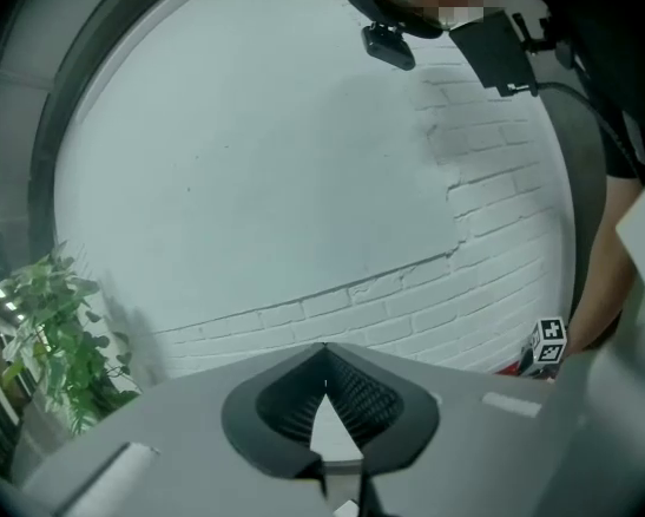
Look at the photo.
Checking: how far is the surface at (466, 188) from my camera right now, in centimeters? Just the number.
29.1

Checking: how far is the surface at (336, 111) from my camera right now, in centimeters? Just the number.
29.7

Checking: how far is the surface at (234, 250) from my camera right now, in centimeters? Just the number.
38.6

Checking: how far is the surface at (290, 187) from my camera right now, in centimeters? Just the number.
34.1

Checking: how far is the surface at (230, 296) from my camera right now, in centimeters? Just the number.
41.3

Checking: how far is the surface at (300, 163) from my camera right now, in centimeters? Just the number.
32.9

